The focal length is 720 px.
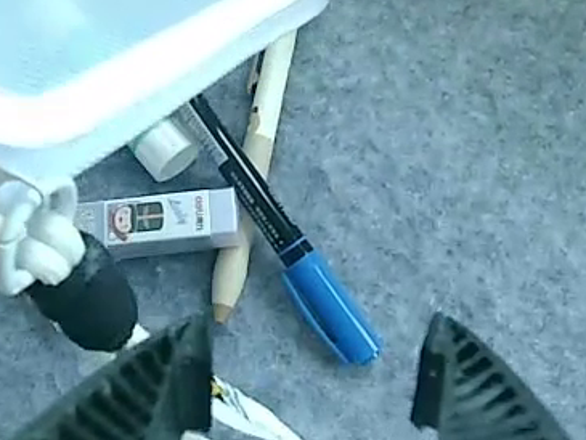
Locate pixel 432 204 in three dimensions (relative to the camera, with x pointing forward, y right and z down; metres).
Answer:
(0.270, 0.052, -0.006)

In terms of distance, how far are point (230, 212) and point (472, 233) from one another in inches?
3.70

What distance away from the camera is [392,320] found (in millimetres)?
252

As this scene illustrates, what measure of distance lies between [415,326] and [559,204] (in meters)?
0.077

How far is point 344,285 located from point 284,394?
4.3cm

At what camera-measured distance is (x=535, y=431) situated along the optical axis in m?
0.099

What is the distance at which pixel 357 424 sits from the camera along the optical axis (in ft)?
0.781

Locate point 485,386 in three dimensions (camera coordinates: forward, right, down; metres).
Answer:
(0.109, 0.028, 0.025)

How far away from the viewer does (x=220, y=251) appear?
24.3 cm

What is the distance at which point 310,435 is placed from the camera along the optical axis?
0.234 m

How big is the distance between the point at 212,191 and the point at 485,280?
104 millimetres

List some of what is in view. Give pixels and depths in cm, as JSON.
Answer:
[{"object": "small grey labelled stick", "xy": [162, 220], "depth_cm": 23.1}, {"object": "blue pen", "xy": [281, 240], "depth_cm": 24.2}, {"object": "wooden pencil", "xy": [252, 158], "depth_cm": 25.8}]

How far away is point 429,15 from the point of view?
300 mm

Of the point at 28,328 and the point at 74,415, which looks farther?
the point at 28,328

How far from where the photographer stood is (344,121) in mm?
276

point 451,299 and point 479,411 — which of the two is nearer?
point 479,411

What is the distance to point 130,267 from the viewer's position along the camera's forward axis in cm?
24.5
